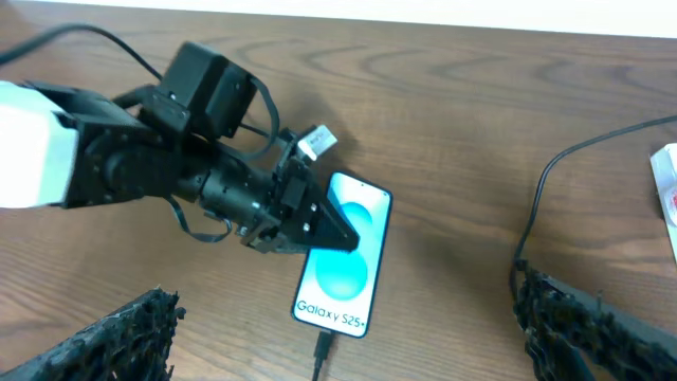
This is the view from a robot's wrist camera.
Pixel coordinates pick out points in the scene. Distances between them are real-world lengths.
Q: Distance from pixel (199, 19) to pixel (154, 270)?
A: 456mm.
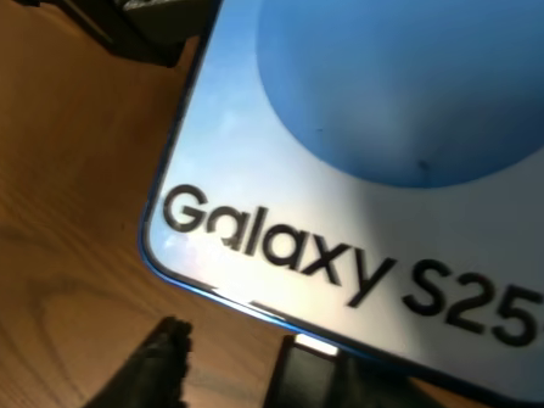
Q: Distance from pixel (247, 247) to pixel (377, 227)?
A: 21mm.
